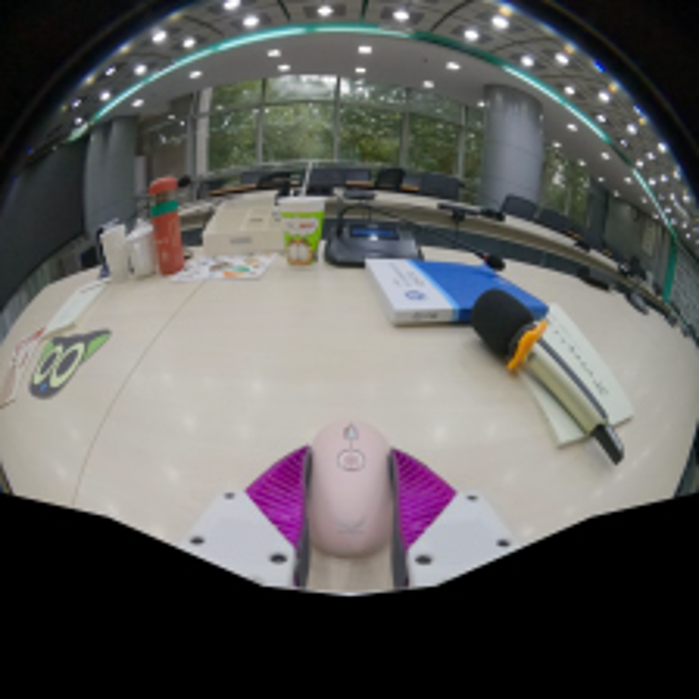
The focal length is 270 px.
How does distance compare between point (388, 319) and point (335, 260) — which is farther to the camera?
point (335, 260)

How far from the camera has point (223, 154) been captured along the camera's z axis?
11.946 feet

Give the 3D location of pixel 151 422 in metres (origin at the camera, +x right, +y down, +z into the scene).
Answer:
(-0.191, 0.072, 0.203)

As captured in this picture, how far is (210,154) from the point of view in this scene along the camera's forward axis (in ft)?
11.738

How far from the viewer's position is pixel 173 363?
10.70 inches

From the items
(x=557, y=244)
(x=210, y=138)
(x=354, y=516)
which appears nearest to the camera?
(x=354, y=516)

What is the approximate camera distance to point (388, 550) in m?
0.142

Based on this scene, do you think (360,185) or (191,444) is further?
(360,185)

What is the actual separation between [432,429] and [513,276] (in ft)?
1.888

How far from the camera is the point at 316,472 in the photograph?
14.1cm

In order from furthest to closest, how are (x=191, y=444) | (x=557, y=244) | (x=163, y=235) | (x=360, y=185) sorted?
(x=360, y=185) → (x=557, y=244) → (x=163, y=235) → (x=191, y=444)

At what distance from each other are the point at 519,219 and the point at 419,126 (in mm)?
3448

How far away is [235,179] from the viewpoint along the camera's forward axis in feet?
13.111

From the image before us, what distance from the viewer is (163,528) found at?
0.128 meters

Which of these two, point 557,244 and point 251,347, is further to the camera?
point 557,244

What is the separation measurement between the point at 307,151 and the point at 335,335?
5089mm

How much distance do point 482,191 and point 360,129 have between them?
2.483 metres

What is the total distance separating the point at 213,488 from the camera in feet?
0.549

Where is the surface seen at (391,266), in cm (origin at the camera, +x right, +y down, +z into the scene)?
(7.4, -14.6, 46.8)

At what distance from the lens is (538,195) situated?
2750mm

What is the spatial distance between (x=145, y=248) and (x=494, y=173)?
4.183 metres

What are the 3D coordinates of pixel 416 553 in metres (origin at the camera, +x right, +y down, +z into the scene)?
(0.021, 0.064, 0.065)

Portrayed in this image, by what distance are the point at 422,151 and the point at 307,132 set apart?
220.4 centimetres
